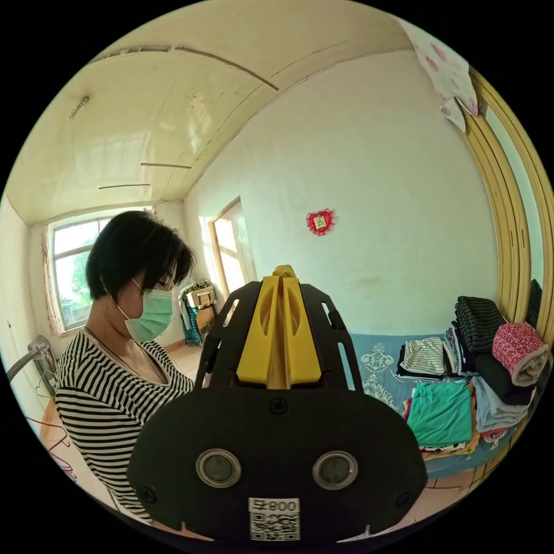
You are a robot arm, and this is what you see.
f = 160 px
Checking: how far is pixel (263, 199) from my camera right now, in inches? about 82.2 inches
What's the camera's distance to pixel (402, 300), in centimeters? about 128.6 centimeters
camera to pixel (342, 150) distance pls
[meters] about 1.277 meters
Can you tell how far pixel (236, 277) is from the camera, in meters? about 3.117 meters
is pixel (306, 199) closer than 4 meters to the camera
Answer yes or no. yes
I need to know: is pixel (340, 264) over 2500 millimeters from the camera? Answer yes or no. no
